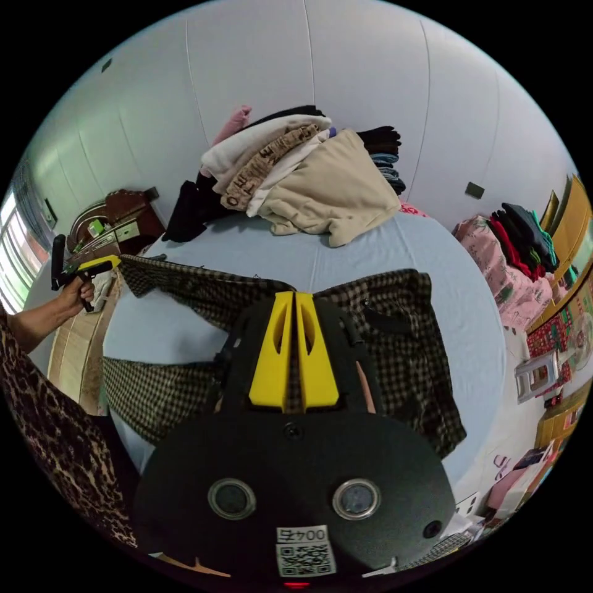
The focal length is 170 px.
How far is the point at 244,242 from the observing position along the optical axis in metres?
0.57

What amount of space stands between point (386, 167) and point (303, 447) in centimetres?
77.1

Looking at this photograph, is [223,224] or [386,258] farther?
[223,224]

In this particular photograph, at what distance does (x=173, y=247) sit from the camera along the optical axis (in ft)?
2.08

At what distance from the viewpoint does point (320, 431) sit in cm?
4.5

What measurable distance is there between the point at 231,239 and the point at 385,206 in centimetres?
56.9

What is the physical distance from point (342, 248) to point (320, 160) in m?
0.29

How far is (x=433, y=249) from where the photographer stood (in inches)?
19.13

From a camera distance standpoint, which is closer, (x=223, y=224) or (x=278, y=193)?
(x=278, y=193)

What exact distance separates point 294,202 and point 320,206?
89mm

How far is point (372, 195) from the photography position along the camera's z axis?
48.7 centimetres

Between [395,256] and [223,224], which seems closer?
[395,256]

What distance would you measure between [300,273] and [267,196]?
284 mm

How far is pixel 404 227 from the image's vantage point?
0.56m

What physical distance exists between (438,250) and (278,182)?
59.4cm

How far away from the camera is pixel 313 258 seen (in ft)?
1.61

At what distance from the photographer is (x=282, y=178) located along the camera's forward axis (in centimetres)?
46.1

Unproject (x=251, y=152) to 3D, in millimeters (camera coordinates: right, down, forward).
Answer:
(-136, -442, 392)

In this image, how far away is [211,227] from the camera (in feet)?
2.23

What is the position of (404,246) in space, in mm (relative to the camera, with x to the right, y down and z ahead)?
(361, -181, 496)

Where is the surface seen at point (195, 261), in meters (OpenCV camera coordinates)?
(-0.362, -0.141, 0.548)
